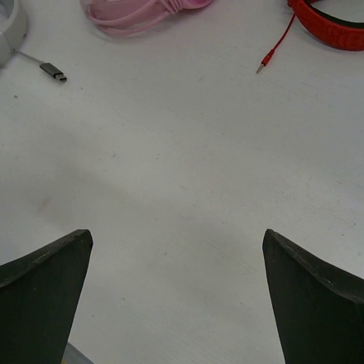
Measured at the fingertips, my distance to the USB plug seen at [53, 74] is 16.3 inches.
